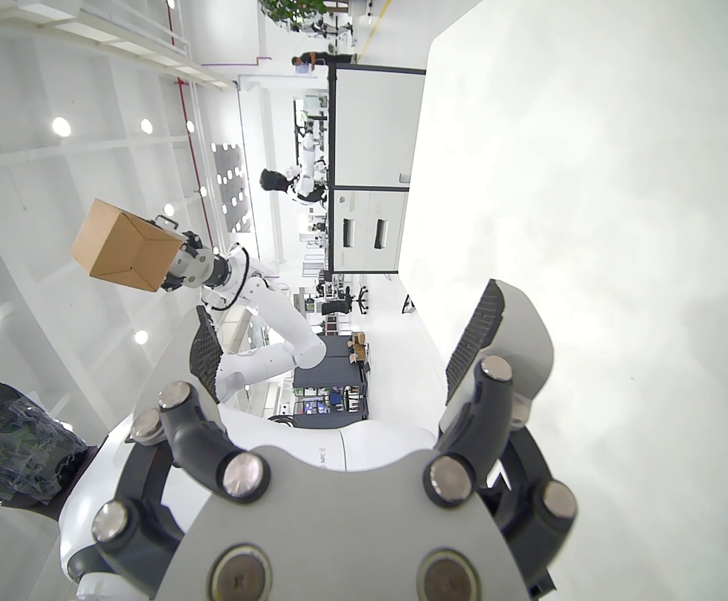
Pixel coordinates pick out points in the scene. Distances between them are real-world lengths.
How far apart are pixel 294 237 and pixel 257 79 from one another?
3436mm

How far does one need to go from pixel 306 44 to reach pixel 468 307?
6.913 meters

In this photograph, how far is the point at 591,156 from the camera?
22.8cm

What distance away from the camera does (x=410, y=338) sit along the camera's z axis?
9.644ft

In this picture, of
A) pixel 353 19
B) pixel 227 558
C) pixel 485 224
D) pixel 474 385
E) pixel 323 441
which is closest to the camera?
pixel 227 558

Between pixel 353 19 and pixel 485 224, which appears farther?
pixel 353 19

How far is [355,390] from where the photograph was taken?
16.261ft

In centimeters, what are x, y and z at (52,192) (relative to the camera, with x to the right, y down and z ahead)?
(-389.0, -127.7, 329.2)

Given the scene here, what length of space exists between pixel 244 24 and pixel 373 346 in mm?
6714

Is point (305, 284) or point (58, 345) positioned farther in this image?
point (305, 284)

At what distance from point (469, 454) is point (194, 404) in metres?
0.073

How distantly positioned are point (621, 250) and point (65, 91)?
5.802 meters

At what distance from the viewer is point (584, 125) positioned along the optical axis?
232 millimetres

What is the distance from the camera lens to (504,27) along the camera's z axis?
0.328 meters

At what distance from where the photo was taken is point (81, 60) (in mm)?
3484

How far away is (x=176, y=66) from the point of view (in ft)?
16.105

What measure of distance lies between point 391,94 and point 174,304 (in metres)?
5.897

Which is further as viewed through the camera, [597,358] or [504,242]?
[504,242]

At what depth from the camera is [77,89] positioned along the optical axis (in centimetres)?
348.7

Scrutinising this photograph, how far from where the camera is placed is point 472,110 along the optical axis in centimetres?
42.5

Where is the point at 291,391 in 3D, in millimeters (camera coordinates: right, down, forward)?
(-1253, 2116, 5652)

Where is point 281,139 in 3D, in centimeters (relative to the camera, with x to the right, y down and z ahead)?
(-158.3, -340.7, 612.0)

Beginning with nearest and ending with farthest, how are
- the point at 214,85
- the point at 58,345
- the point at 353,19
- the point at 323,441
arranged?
the point at 323,441 < the point at 58,345 < the point at 353,19 < the point at 214,85
